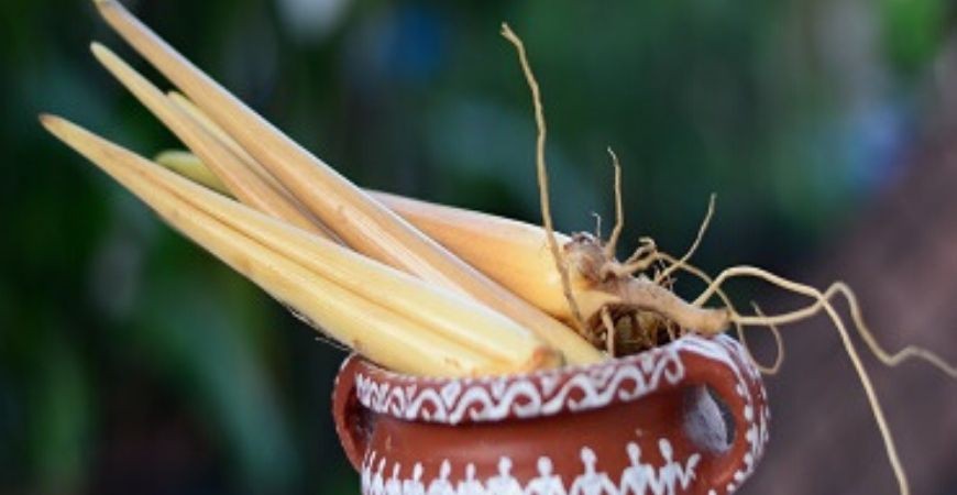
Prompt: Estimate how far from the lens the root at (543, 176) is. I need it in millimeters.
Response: 923 mm

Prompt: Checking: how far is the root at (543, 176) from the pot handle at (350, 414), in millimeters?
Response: 130 mm

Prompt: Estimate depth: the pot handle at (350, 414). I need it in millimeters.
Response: 987 mm

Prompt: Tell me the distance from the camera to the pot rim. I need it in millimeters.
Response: 883 mm

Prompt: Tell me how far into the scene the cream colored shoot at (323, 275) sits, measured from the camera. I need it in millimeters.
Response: 931 mm

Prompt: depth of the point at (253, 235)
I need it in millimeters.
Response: 946 mm

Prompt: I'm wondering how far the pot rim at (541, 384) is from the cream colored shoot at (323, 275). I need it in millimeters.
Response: 97 mm

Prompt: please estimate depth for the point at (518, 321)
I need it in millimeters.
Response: 921 mm

